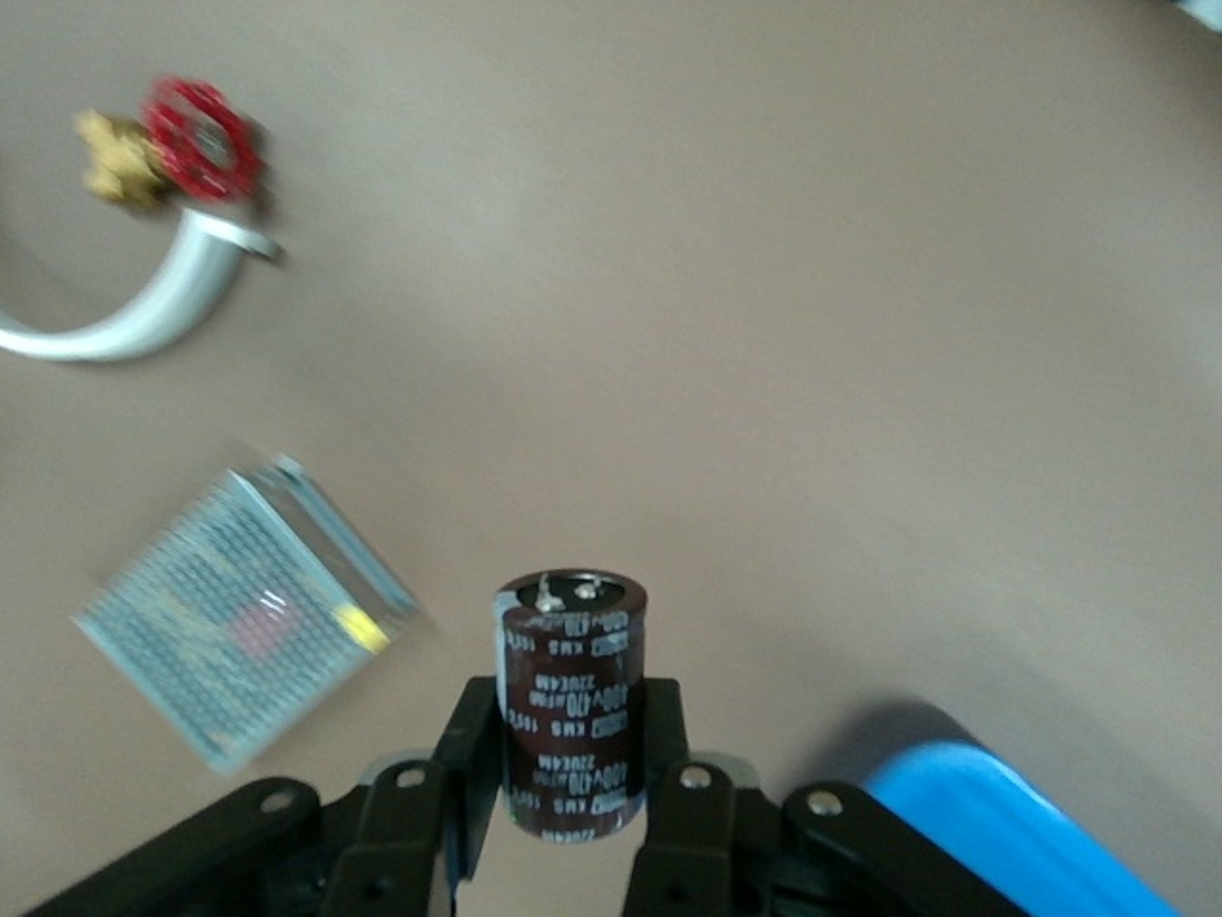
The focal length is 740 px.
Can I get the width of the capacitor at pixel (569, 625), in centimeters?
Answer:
I'd estimate 2.7 cm.
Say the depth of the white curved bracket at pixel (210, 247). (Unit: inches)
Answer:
13.4 in, roughly.
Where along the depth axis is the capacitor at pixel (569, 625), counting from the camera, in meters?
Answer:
Somewhere near 0.134 m.
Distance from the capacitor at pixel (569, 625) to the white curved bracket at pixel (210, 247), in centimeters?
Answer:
Roughly 30.3 cm in a straight line.
